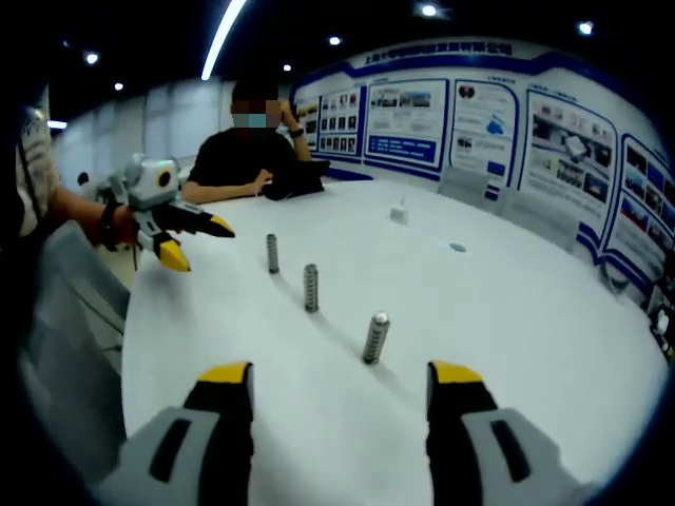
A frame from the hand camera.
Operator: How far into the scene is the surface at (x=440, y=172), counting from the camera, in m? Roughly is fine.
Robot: 1.99 m
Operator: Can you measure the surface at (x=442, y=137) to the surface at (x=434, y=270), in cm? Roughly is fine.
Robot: 212 cm
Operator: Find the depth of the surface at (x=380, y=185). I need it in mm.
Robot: 1031 mm
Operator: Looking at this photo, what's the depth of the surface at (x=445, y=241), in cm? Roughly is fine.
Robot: 46 cm
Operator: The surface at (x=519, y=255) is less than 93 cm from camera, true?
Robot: yes
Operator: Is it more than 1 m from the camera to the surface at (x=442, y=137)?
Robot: yes
